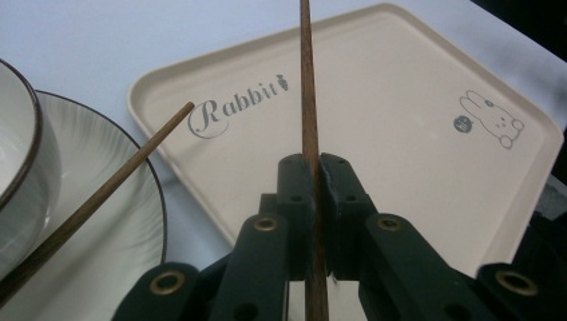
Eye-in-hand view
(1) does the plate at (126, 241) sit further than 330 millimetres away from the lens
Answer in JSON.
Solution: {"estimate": false}
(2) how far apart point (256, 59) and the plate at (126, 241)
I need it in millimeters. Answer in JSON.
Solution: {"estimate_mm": 186}
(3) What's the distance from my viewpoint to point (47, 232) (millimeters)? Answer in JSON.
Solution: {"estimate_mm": 143}
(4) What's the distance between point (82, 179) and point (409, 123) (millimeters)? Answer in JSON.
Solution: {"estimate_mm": 261}
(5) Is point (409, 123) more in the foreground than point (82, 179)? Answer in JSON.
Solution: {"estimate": false}
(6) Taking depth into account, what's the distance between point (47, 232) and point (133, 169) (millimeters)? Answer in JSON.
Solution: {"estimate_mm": 51}
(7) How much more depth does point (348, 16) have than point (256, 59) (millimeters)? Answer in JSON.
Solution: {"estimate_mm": 79}
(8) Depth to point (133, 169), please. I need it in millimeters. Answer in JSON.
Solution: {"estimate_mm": 149}
